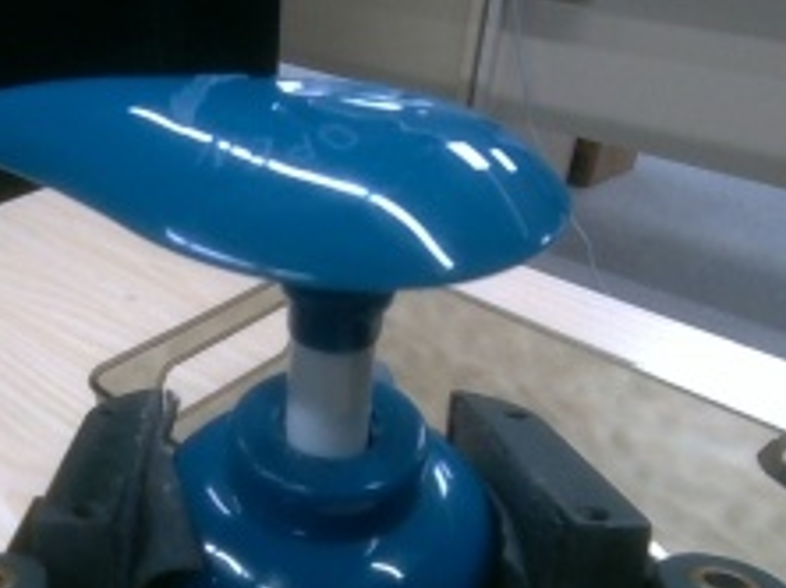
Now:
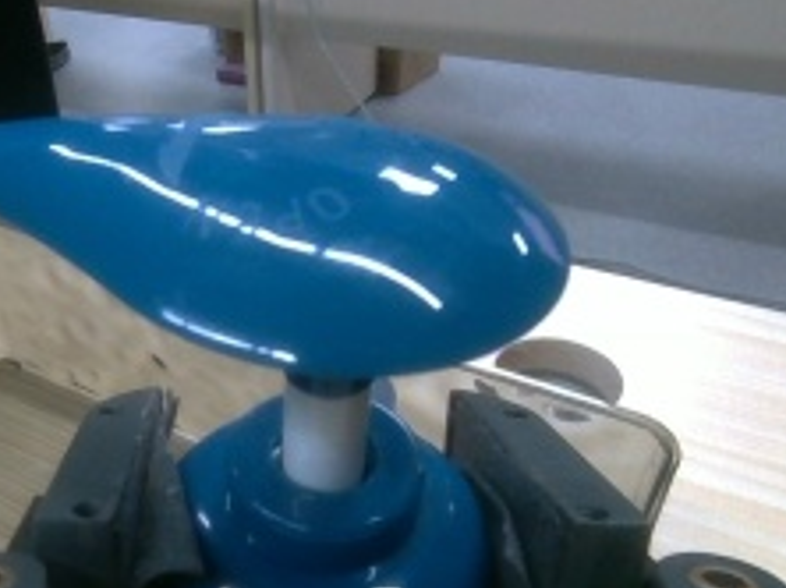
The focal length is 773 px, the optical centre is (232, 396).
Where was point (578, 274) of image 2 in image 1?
out of view
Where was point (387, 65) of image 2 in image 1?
[583, 156]
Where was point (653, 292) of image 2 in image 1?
out of view
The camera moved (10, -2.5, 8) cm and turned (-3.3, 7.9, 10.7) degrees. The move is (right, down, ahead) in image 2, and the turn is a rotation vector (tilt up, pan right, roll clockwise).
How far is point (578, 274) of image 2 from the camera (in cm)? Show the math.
Same point in image 1: out of view, so can't triangulate
Estimated depth ≈ 36.1 cm
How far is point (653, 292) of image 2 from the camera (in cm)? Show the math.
Same point in image 1: out of view, so can't triangulate
Estimated depth ≈ 34.6 cm
